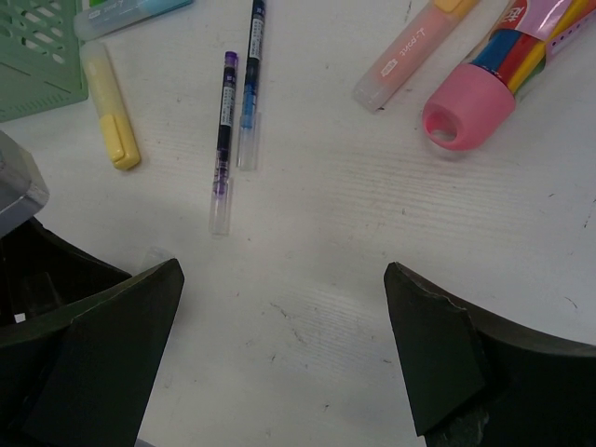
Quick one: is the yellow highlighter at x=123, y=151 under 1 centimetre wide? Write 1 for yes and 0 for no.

0

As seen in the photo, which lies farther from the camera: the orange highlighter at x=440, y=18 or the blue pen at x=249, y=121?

the blue pen

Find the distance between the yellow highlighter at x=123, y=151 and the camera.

~29.8 centimetres

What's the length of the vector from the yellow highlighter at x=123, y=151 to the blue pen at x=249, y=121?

~11.0 centimetres

